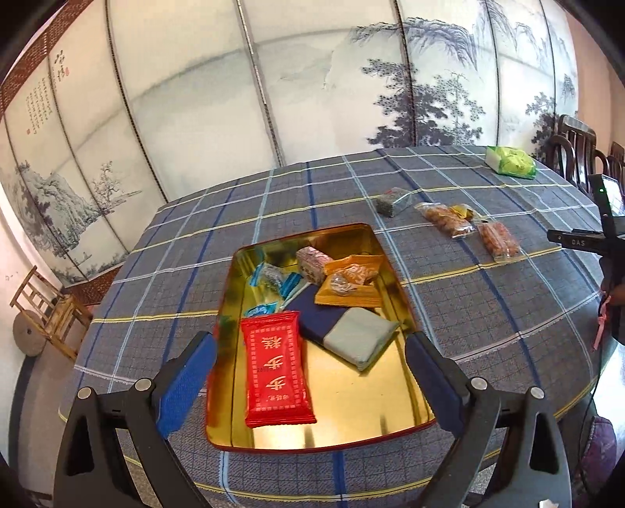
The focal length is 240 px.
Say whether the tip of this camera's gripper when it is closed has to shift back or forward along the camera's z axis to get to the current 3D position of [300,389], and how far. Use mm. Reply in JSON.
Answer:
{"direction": "forward", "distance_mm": 57}

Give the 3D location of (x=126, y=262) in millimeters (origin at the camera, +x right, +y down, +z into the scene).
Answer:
(-451, -10, 461)

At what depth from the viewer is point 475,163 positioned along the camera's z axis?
0.491 metres

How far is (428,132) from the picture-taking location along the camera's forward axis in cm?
71.3

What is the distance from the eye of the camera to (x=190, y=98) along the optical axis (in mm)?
586

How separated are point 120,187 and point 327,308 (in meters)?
1.099

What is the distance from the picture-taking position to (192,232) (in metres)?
0.476

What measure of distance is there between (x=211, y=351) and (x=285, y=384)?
11.5 cm

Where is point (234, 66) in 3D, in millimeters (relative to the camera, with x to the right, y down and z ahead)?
(-244, -633, 538)

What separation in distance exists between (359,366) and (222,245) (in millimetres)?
315

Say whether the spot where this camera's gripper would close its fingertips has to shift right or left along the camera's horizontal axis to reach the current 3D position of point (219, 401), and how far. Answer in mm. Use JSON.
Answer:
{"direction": "left", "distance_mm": 80}

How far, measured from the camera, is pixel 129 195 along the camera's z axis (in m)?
0.813

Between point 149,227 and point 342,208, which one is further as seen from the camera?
point 149,227

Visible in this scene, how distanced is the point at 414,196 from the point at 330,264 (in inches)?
10.37

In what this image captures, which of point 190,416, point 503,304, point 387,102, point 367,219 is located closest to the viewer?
point 190,416

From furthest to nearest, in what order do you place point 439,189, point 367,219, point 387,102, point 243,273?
point 387,102 → point 439,189 → point 367,219 → point 243,273

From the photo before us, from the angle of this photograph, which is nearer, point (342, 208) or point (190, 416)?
point (190, 416)

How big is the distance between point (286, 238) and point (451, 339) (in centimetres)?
22.5

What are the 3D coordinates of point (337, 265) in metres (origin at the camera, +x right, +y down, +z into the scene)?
(0.029, 0.000, 0.262)

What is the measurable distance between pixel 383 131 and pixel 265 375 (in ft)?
2.704

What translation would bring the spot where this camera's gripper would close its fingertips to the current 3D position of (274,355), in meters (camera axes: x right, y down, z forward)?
(-0.033, 0.047, 0.077)

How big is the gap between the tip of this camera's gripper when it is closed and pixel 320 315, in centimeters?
11.0

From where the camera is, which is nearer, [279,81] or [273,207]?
[273,207]

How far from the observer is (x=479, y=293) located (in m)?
0.234

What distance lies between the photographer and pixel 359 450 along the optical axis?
151mm

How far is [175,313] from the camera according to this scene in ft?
0.998

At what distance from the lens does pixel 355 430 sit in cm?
16.6
